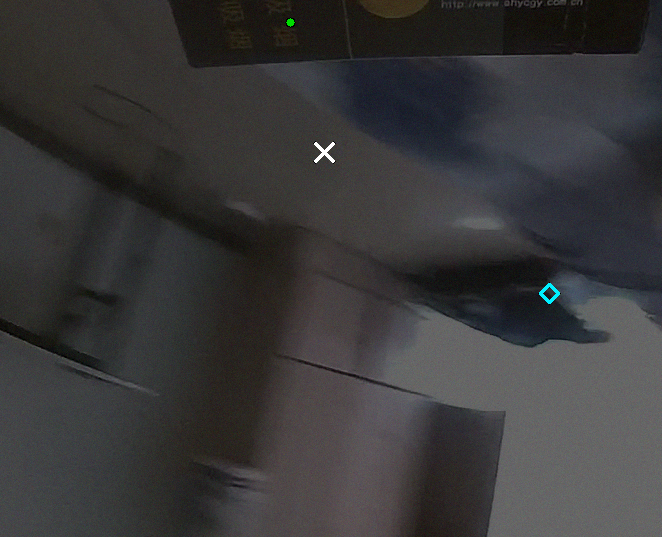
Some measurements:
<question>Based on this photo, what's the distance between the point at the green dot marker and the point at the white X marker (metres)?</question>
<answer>1.54 m</answer>
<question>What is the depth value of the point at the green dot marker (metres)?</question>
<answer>0.10 m</answer>
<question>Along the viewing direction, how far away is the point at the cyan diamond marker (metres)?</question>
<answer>1.96 m</answer>
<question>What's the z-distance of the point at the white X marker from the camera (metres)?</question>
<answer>1.61 m</answer>
